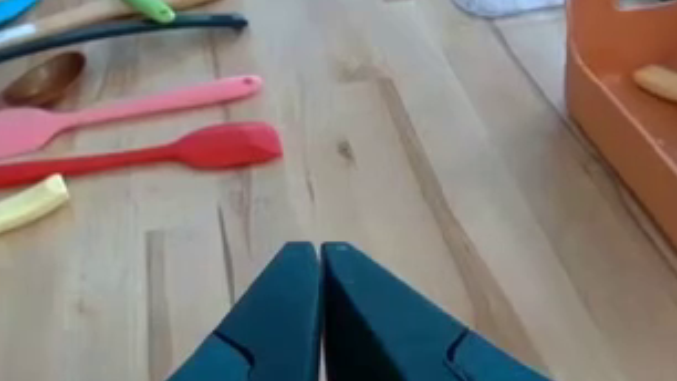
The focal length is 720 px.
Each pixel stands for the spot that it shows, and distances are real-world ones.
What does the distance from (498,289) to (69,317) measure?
22.4 cm

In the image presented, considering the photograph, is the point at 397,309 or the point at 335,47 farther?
the point at 335,47

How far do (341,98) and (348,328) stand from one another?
415 mm

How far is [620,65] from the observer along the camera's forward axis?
49.2 cm

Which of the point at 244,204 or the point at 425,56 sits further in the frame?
the point at 425,56

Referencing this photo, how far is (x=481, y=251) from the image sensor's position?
0.403 meters

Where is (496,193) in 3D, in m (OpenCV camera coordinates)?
(0.091, 0.001, 0.434)

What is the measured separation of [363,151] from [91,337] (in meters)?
0.198

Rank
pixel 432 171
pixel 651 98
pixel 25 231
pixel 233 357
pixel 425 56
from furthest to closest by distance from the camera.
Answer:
1. pixel 425 56
2. pixel 651 98
3. pixel 432 171
4. pixel 25 231
5. pixel 233 357

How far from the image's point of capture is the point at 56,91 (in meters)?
0.488

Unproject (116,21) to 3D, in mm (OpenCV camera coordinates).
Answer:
(-181, -137, 564)

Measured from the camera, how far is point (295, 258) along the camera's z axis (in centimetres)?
10.1

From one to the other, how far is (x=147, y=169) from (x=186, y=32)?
6.15 inches

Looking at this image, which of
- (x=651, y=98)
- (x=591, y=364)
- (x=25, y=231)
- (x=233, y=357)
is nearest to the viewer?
(x=233, y=357)

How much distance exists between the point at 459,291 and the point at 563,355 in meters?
0.058

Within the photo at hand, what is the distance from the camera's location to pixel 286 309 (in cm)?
8.2

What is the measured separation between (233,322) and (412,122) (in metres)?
0.407

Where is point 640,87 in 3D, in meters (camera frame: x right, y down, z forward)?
(0.197, -0.068, 0.494)

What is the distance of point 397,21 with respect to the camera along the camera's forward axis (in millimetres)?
562

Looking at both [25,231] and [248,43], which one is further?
[248,43]

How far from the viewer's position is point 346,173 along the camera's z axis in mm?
445

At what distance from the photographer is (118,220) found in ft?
1.359

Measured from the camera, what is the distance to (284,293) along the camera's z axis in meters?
0.087
